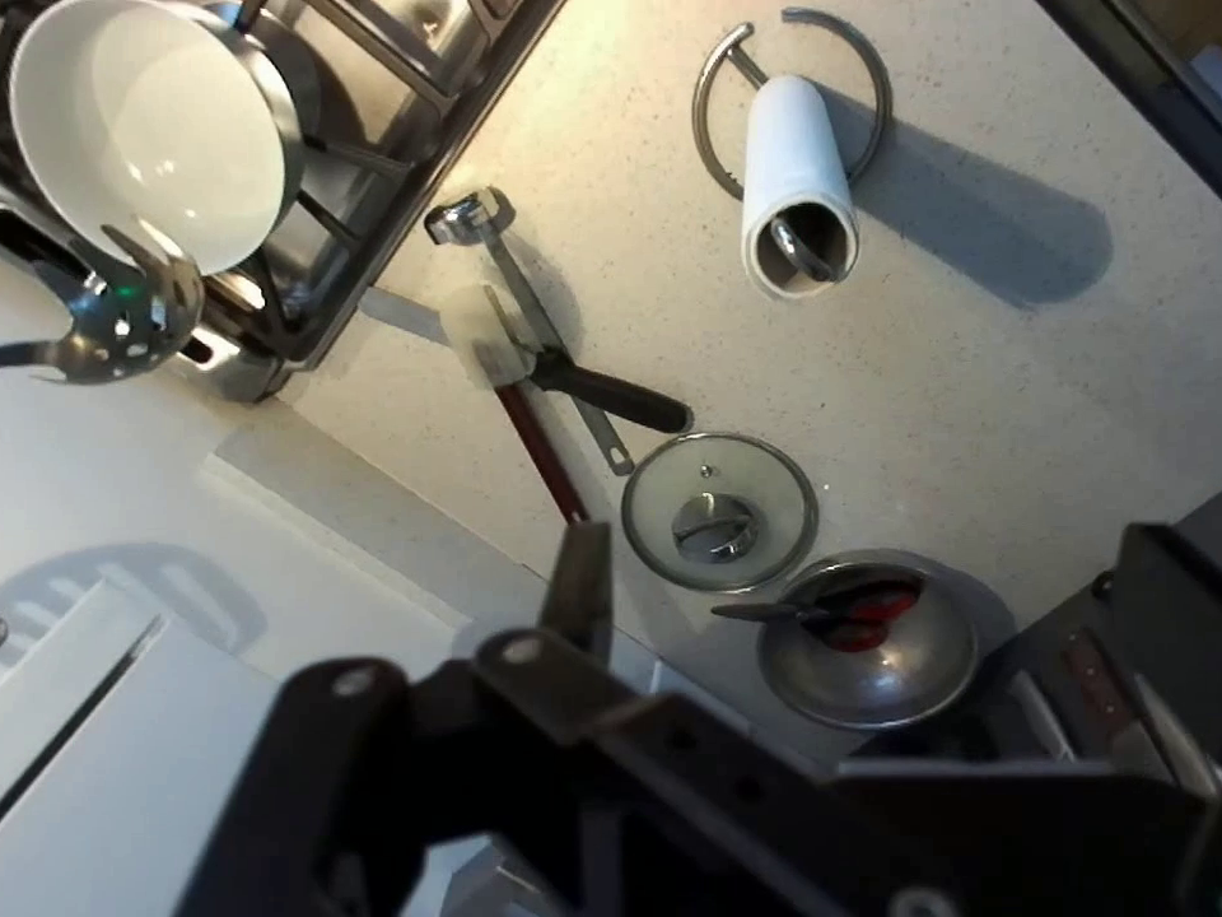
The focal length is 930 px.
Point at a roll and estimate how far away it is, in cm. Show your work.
Location: (803, 246)
Opposite edges: (745, 194), (844, 177)
Size in pixels = √((844 - 745)² + (194 - 177)²) = 100 px
Physical size ≈ 4.7 cm
Depth = focal length · physical size / size in pixels = 930 · 4.7 / 100 = 43.7 cm
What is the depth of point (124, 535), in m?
0.652
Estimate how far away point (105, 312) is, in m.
0.337
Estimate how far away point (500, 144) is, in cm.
69.1
